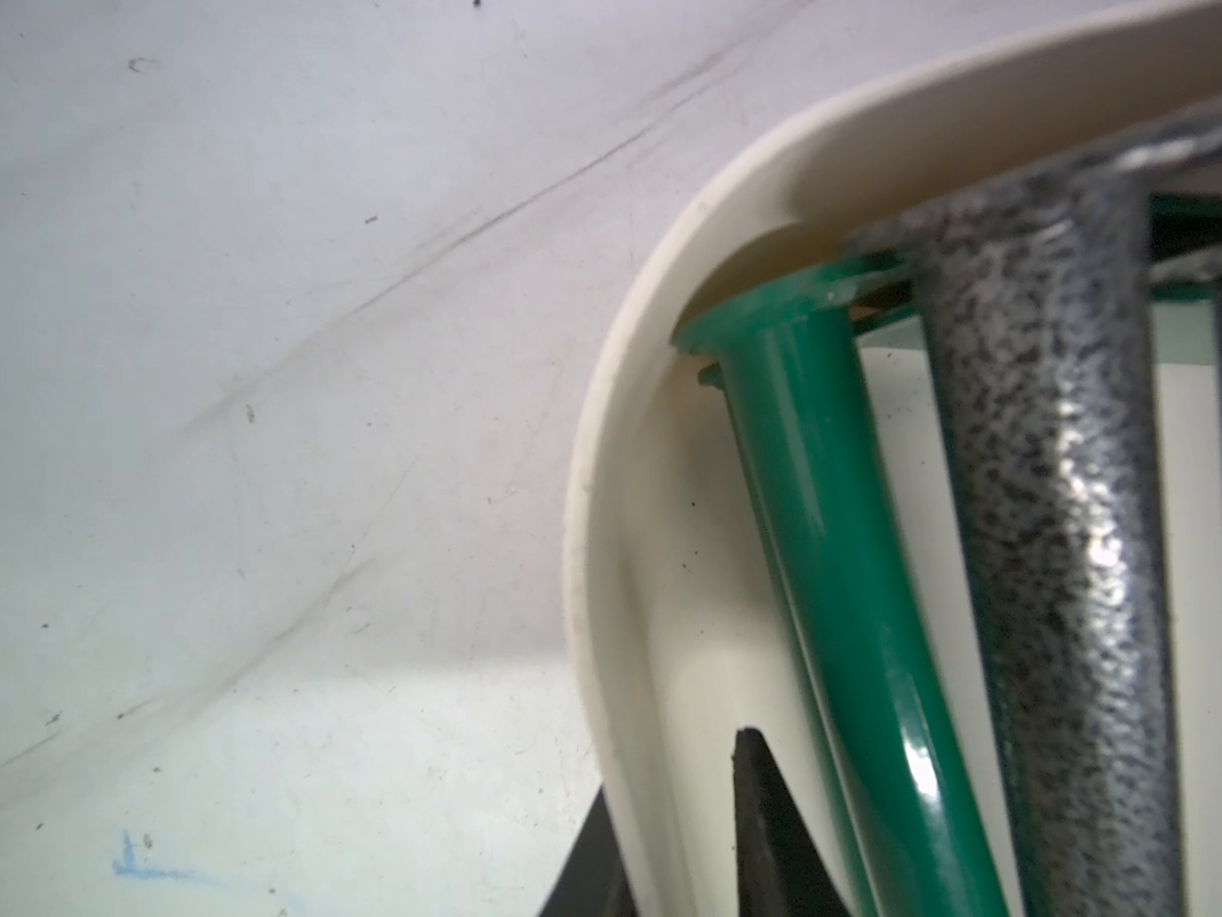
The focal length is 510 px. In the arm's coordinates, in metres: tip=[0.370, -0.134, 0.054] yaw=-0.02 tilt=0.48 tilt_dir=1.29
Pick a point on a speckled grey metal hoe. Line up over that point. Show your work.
Speckled grey metal hoe: at (1028, 253)
Spot straight below the gripper: (651, 666)
Gap right in the image ≈ 0.032 m
Gap up in the image ≈ 0.072 m
Image right, in the arm's axes = (cos(yaw), sin(yaw)) = (cos(-0.02), sin(-0.02)) = (1.000, -0.020)
Image up, in the arm's axes = (-sin(yaw), cos(yaw)) = (0.020, 1.000)
Move = gap right × image right + gap up × image up = 0.032 × (1.000, -0.020) + 0.072 × (0.020, 1.000) = (0.033, 0.071) m
New position = tip + move = (0.370, -0.134) + (0.033, 0.071) = (0.403, -0.063) m
Length of the move = √(0.033² + 0.071²) = 0.078 m
Lined up before the move (within 0.02 m)? 0.078 ≥ 0.02, so no
